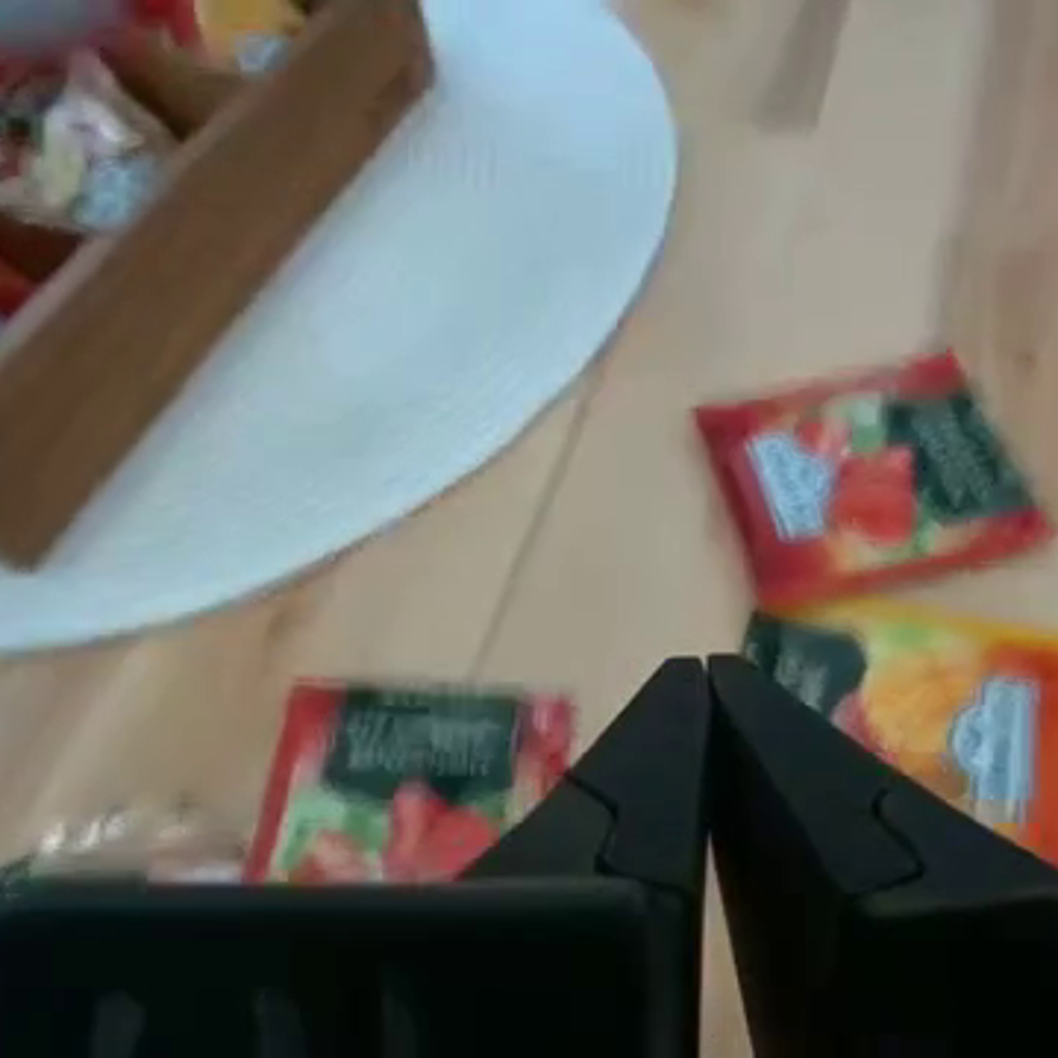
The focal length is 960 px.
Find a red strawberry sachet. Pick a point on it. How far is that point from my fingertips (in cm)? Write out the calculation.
Where the fingertips would meet: pixel (713, 703), depth ~ 11.0 cm
Red strawberry sachet: pixel (874, 489), depth ~ 25.6 cm
Ahead = object depth - fingertip depth = 25.6 - 11.0 = 14.6 cm
Right of the fingertips ~ 5.7 cm
Down from the fingertips ~ -3.2 cm
Straight-line distance = sqrt(ahead**2 + right**2 + down**2) = sqrt(14.6**2 + 5.7**2 + (-3.2)**2) = 16.0 cm
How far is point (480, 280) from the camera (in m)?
0.311
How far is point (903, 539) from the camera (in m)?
0.248
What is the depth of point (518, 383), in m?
0.287
